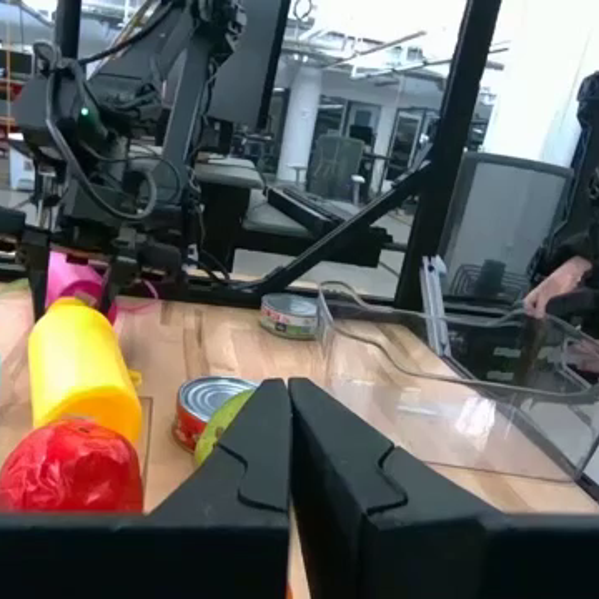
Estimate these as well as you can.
Query: Would a leftward sideways sweep of the gripper, in the camera's view, be the direction that could clip the apple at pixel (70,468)?
Result: Yes
Query: Is the apple in the direction the gripper goes when it moves left in the camera image?
Result: Yes
Query: Suppose the image is cut in two down the middle and only the left piece is saved. Is the yellow bottle at pixel (80,380) in the saved piece?
Result: Yes
Query: To group a napkin with the yellow bottle at pixel (80,380), which side of the photo, right or left, should it be placed on?
Result: Left
